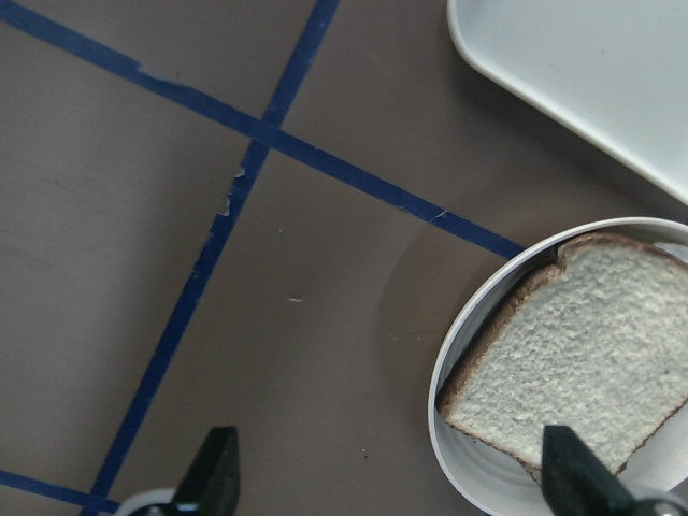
Estimate the distance that separates pixel [185, 176] and pixel [201, 393].
A. 24 centimeters B. 7 centimeters C. 13 centimeters D. 43 centimeters
-> C. 13 centimeters
Is the distance from the camera to pixel [286, 119] smaller than the distance from the camera to pixel [201, 393]?
A. No B. Yes
-> B. Yes
Distance, pixel [286, 119] to pixel [644, 427]?
A. 28 centimeters B. 41 centimeters
-> A. 28 centimeters
What is the Euclidean distance between pixel [309, 138] and pixel [251, 74] in cm?
-> 4 centimeters
Looking at this photo, what's the depth of pixel [644, 427]?
A. 31 centimeters B. 64 centimeters C. 22 centimeters D. 45 centimeters
-> A. 31 centimeters
Depth reading at pixel [309, 138]?
A. 16 centimeters B. 25 centimeters
-> B. 25 centimeters
